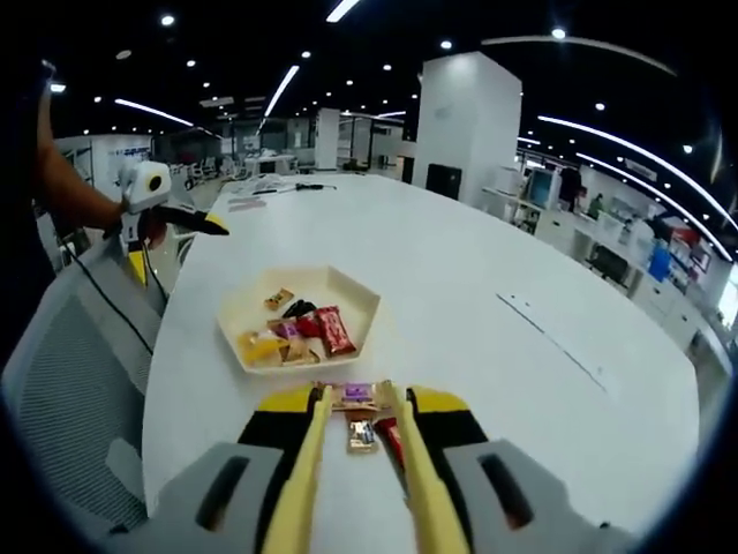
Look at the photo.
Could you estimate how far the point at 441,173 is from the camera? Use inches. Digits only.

101.3

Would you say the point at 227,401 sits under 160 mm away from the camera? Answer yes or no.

No.

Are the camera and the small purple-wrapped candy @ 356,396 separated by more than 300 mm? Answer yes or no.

No.

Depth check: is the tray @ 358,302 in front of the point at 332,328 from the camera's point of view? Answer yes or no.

No.

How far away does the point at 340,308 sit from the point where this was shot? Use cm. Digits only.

34.5

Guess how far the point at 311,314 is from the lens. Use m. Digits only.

0.324

